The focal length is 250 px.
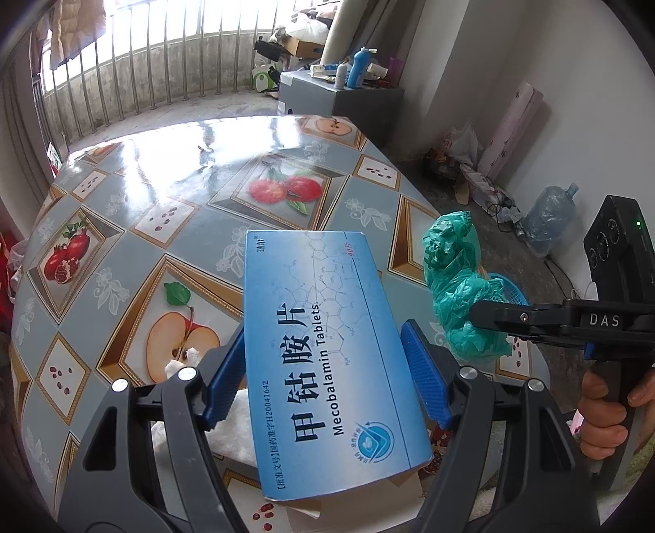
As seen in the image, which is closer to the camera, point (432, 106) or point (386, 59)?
point (386, 59)

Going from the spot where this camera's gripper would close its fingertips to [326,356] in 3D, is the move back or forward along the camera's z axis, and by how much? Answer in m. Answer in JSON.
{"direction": "back", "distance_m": 0.037}

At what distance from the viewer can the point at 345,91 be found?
82.1cm

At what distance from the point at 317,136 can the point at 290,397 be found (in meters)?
0.390

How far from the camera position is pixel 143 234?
0.700 ft

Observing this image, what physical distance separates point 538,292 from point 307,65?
1.820 m

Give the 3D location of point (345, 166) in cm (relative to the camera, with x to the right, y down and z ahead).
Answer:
(2.2, -13.3, 33.7)

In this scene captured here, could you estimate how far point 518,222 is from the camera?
1.147 meters

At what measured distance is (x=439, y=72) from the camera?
0.928 meters

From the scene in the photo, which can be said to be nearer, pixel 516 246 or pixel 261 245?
pixel 261 245

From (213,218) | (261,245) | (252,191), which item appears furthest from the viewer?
(252,191)

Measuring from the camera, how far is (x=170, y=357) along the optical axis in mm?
156

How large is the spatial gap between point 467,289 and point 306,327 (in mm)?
117

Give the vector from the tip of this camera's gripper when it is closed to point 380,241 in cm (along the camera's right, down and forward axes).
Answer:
(5.4, -5.5, 13.3)

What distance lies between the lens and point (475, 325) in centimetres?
13.9

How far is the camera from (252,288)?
0.108 metres

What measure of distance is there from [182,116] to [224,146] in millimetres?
1588

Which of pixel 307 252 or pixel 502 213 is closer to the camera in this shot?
pixel 307 252

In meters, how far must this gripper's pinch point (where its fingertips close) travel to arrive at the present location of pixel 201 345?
0.110

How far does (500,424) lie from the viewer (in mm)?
158

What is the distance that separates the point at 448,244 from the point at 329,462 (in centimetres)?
15.5

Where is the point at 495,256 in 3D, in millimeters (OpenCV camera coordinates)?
(789, -22, 1009)

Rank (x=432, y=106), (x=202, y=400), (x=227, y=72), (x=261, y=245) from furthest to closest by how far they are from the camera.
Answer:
(x=227, y=72)
(x=432, y=106)
(x=261, y=245)
(x=202, y=400)

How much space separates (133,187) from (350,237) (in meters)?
0.305

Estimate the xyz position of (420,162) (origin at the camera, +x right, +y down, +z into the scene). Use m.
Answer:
(0.543, -0.591, 1.356)

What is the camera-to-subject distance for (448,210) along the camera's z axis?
1.125 m

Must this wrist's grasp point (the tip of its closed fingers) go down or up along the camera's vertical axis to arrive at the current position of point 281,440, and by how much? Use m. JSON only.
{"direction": "down", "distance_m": 0.024}
